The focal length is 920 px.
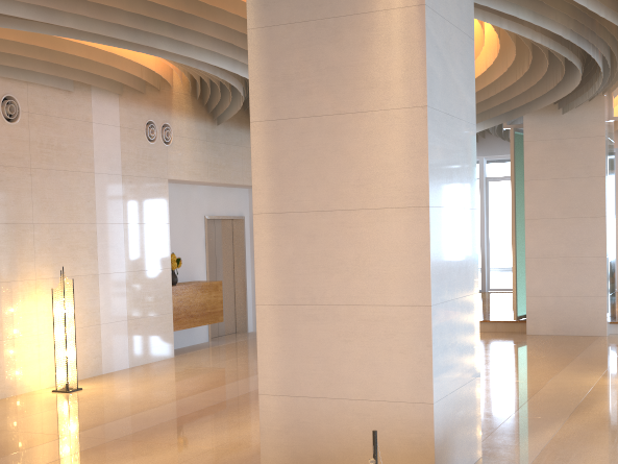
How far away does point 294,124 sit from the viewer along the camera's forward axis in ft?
20.4

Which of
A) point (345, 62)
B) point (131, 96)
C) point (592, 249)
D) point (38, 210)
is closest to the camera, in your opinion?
point (345, 62)

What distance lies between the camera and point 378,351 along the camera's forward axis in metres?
5.99

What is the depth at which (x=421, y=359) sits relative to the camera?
19.3 feet

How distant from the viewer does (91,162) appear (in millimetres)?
11777

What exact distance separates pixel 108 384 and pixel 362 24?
649 centimetres

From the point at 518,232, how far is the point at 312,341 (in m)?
10.1

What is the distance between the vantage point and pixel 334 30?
6107mm

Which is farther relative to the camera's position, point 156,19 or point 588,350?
point 588,350

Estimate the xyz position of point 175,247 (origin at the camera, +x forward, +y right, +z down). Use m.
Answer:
(14.49, -2.10, 0.25)

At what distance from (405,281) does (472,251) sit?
3.60 feet

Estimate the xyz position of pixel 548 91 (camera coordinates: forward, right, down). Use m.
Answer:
(13.61, 3.45, -2.02)

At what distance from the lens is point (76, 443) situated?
25.4ft

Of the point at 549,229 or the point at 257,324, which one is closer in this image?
the point at 257,324

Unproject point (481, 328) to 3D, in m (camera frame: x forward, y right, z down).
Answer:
(15.72, 2.93, 1.65)

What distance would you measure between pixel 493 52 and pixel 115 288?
5853 millimetres

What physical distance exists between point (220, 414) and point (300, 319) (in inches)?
120

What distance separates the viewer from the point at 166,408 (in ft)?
30.5

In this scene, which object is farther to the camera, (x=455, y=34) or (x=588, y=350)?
(x=588, y=350)

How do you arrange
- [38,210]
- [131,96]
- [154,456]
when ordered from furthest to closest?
1. [131,96]
2. [38,210]
3. [154,456]

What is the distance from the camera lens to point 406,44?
5.91 meters

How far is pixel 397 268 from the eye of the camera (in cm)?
594

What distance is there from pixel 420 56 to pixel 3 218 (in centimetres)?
610
